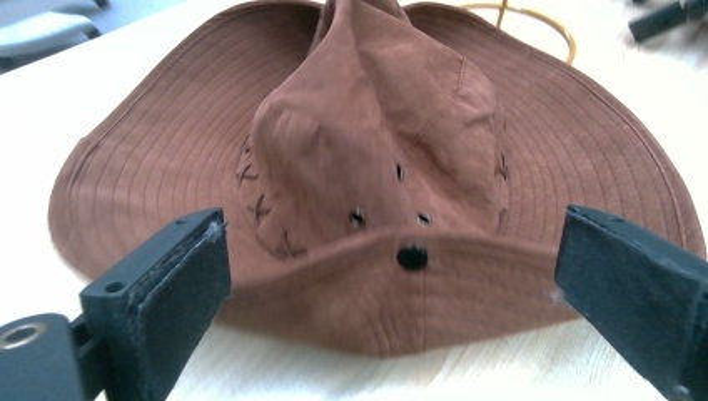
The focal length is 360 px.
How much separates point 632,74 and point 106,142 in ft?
1.501

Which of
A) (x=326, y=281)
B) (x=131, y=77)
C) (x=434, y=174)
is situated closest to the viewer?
(x=326, y=281)

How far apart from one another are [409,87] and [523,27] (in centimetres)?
30.6

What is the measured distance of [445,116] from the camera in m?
0.190

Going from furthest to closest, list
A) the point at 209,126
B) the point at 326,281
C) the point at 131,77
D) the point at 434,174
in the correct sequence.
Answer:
the point at 131,77 → the point at 209,126 → the point at 434,174 → the point at 326,281

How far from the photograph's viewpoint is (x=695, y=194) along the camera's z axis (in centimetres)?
25.8

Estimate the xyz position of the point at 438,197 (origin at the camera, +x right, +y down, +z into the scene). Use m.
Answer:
(0.043, -0.001, 0.185)

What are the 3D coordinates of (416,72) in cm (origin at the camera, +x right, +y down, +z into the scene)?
(3.4, -6.9, 19.5)

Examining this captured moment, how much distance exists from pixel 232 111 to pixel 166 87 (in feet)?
0.168

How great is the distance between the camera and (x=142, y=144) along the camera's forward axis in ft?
0.825

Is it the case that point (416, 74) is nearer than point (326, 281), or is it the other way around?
point (326, 281)

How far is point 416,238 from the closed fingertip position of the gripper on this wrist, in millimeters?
41

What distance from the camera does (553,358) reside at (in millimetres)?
192

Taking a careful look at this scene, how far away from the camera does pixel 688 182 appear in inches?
10.43

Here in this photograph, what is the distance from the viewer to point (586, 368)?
0.188 m

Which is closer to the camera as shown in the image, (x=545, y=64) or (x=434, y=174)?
(x=434, y=174)

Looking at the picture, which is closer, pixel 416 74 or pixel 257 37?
pixel 416 74

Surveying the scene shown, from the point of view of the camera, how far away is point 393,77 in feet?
0.624

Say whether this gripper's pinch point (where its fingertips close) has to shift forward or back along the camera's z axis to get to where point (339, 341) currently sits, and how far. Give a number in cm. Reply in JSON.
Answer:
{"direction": "forward", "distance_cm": 4.8}

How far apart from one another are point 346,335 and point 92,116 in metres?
0.319

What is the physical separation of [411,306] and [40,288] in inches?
9.13

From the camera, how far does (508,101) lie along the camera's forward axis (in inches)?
11.49

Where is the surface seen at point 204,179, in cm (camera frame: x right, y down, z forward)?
(-10.4, -1.5, 25.2)

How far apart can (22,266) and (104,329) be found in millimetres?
252

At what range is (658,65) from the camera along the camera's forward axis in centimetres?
35.7

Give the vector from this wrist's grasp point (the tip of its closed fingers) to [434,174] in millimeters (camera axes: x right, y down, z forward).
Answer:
(32, -21, 75)

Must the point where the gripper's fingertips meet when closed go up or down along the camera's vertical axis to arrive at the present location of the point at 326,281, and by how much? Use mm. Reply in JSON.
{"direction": "down", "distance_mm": 27}
